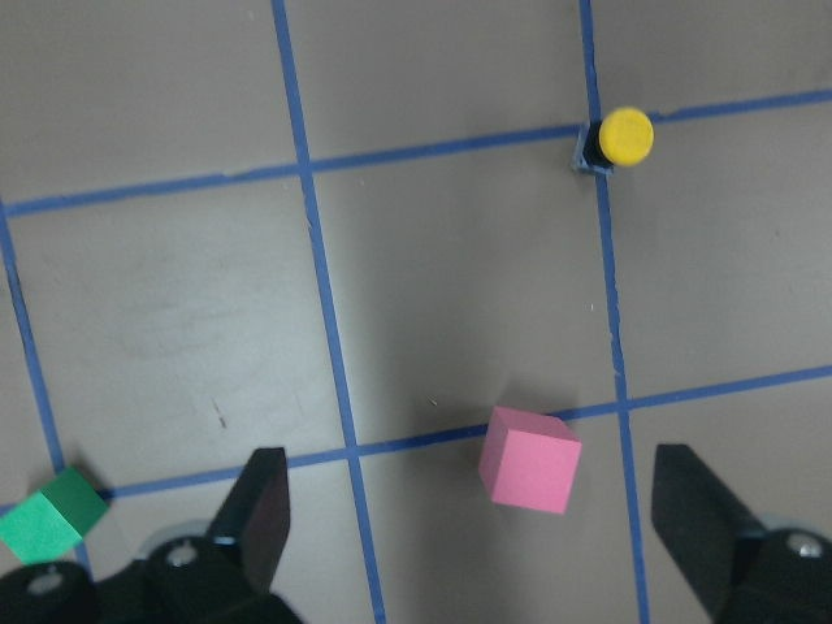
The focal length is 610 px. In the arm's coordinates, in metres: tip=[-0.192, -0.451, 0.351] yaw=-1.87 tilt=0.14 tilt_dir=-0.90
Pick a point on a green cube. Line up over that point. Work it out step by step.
Green cube: at (50, 523)
Spot straight below the gripper: (418, 319)
Offset right in the image ≈ -0.276 m
Offset up in the image ≈ -0.140 m
Image right, in the arm's axes = (cos(yaw), sin(yaw)) = (cos(-1.87), sin(-1.87)) = (-0.295, -0.956)
Image up, in the arm's axes = (-sin(yaw), cos(yaw)) = (0.956, -0.295)
Move = offset right · image right + offset up · image up = -0.276 · (-0.295, -0.956) + (-0.140) · (0.956, -0.295) = (-0.052, 0.305) m
Goal = tip + move = (-0.192, -0.451) + (-0.052, 0.305) = (-0.244, -0.146) m
Length of the move = √((-0.052)² + 0.305²) = 0.309 m
Lined up before moving (within 0.02 m)? 0.309 ≥ 0.02, so no
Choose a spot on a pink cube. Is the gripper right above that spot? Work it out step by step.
Pink cube: at (533, 451)
Spot straight below the gripper: (418, 319)
Offset right in the image ≈ 0.084 m
Offset up in the image ≈ -0.098 m
Image right, in the arm's axes = (cos(yaw), sin(yaw)) = (cos(-1.87), sin(-1.87)) = (-0.295, -0.956)
Image up, in the arm's axes = (-sin(yaw), cos(yaw)) = (0.956, -0.295)
Move = offset right · image right + offset up · image up = 0.084 · (-0.295, -0.956) + (-0.098) · (0.956, -0.295) = (-0.118, -0.051) m
Goal = tip + move = (-0.192, -0.451) + (-0.118, -0.051) = (-0.310, -0.502) m
Length of the move = √((-0.118)² + (-0.051)²) = 0.129 m
Lined up (within 0.02 m)? 0.129 ≥ 0.02, so no
